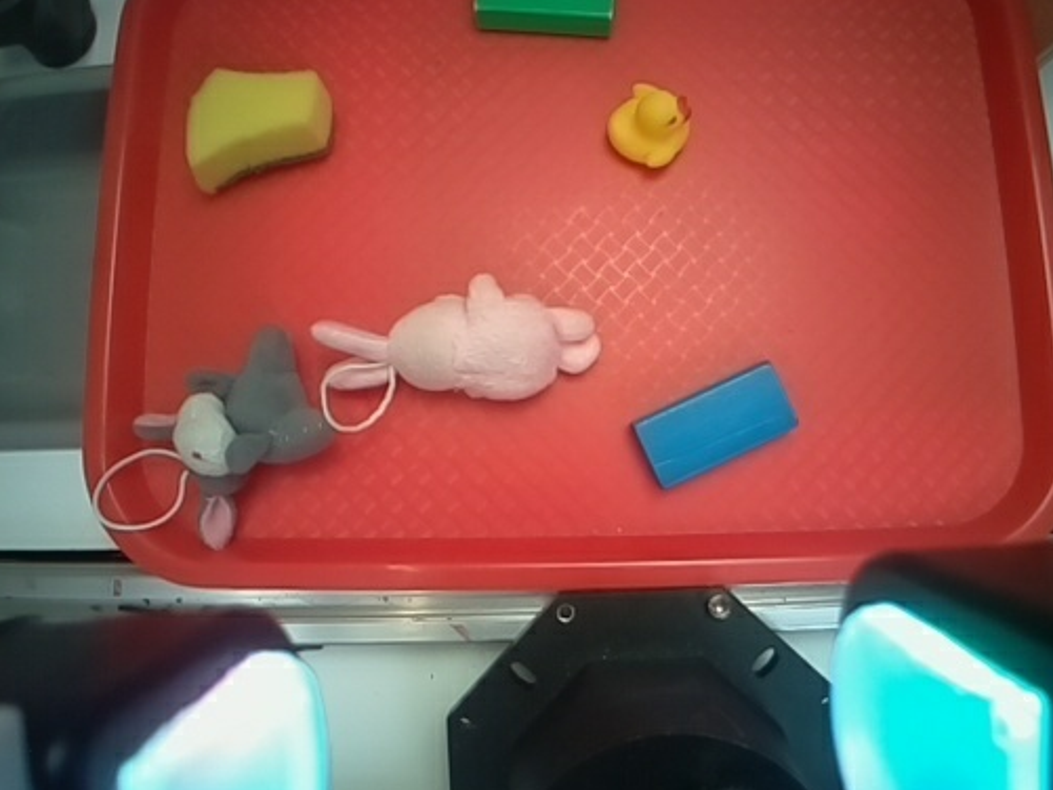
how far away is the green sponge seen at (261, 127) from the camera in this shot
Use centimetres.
27 cm

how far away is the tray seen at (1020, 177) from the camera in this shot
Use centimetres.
29 cm

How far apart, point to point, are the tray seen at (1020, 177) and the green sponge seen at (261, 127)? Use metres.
0.32 m

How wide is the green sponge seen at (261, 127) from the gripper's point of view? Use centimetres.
4 cm

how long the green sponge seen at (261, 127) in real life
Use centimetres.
6 cm

